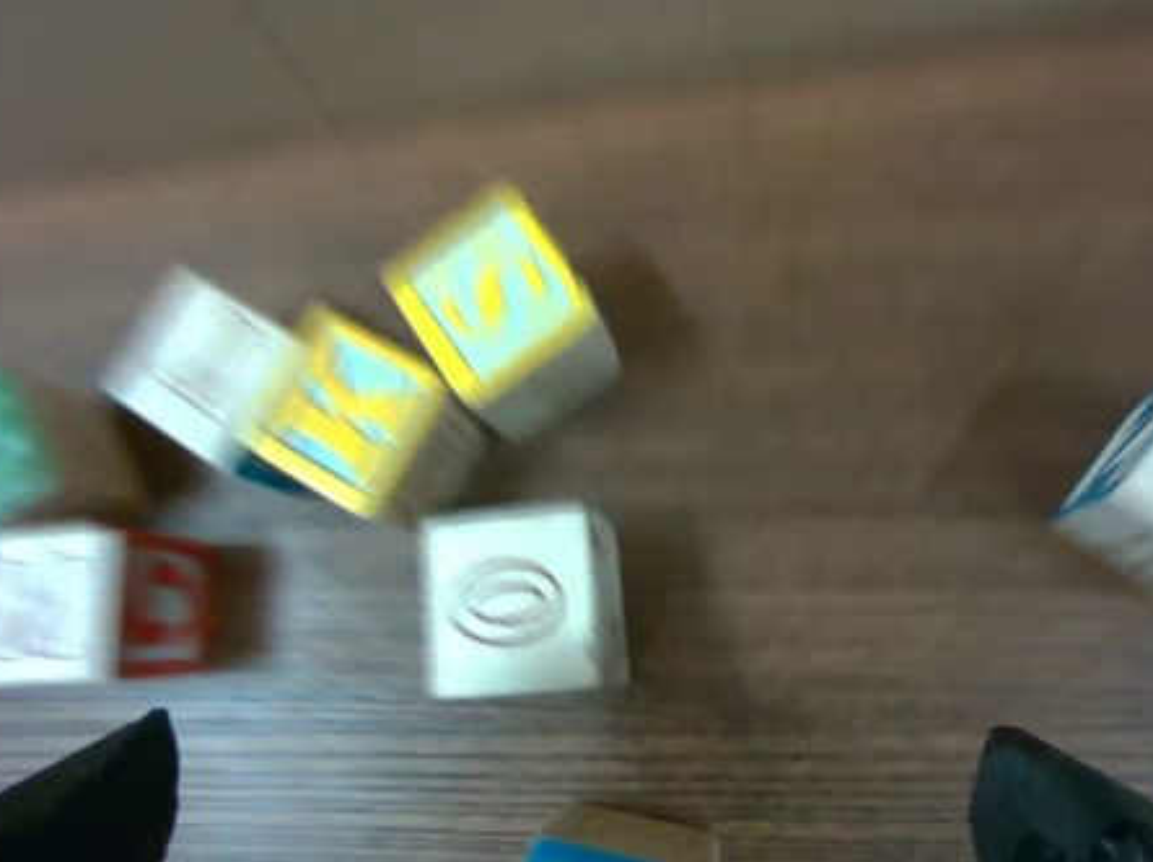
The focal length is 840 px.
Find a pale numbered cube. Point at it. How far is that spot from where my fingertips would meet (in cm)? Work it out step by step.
Where the fingertips would meet: at (573, 767), depth ≈ 9.5 cm
Pale numbered cube: at (522, 591), depth ≈ 14.6 cm
Ahead = object depth - fingertip depth = 14.6 - 9.5 = 5.1 cm
Right of the fingertips ≈ -0.9 cm
Down from the fingertips ≈ -1.2 cm
Straight-line distance = sqrt(ahead^2 + right^2 + down^2) = sqrt(5.1^2 + (-0.9)^2 + (-1.2)^2) = 5.3 cm
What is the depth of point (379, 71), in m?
0.19
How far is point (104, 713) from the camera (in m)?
0.19
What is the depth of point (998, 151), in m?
0.18
